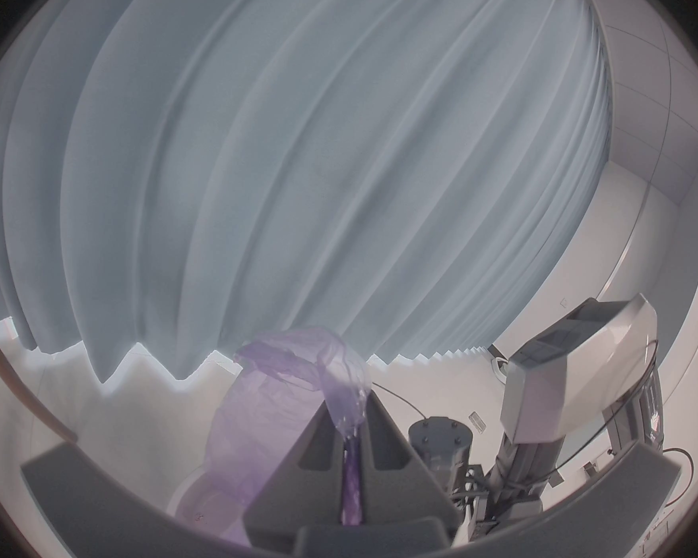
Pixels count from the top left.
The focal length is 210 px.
The distance from the camera to the point at (435, 351) is 1.056 m.
The nearer to the camera, of the point at (464, 276) and the point at (275, 190), is the point at (275, 190).
Measured from the camera, the point at (292, 220) is 0.332 m away.
